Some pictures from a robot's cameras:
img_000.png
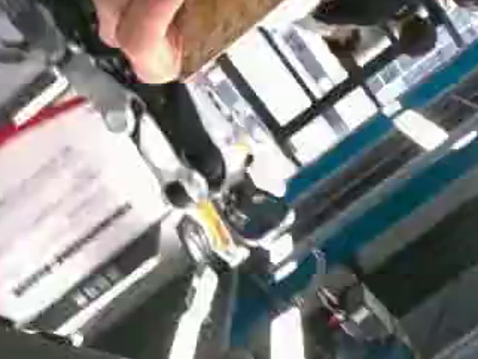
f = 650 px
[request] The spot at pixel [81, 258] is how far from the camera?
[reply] Approximately 7.05 meters.
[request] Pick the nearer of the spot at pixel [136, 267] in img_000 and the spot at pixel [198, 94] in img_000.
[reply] The spot at pixel [198, 94] in img_000.
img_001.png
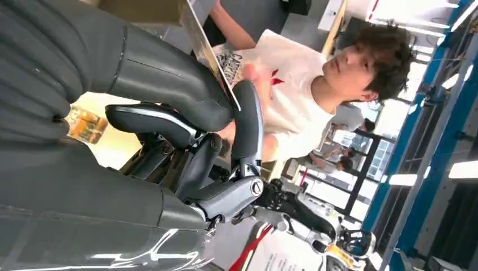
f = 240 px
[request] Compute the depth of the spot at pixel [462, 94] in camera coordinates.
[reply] Approximately 3.18 meters.
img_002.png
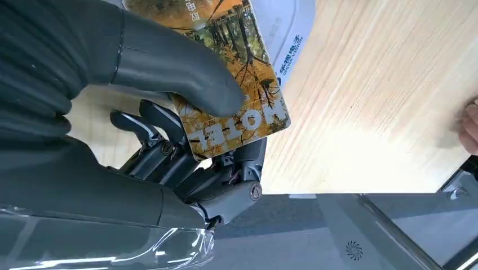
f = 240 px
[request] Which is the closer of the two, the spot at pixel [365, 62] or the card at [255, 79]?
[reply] The card at [255, 79].
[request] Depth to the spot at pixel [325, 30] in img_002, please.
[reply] Approximately 0.17 meters.
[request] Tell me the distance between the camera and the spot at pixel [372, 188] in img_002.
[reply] Approximately 0.36 meters.
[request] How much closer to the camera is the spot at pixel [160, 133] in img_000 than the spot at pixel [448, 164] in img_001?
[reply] 1.34 meters.
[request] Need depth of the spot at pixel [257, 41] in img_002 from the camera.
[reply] Approximately 0.12 meters.
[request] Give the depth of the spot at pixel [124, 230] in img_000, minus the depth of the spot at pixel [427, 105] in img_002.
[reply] 6.77 meters.
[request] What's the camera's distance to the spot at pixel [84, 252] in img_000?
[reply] Approximately 7.05 meters.
